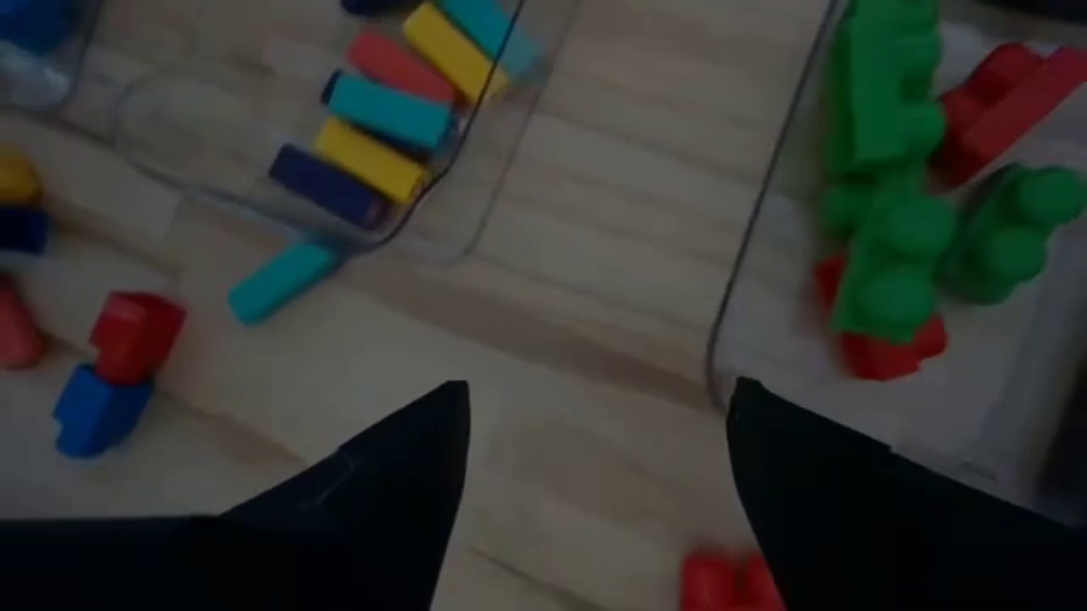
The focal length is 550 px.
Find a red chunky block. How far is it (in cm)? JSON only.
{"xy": [133, 336], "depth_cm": 34.1}
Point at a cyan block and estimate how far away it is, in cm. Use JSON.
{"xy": [311, 260], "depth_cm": 33.9}
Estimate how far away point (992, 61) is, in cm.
26.1
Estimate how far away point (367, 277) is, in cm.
34.7
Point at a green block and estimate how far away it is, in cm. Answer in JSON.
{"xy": [1031, 201], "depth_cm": 24.3}
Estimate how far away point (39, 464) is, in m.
0.384
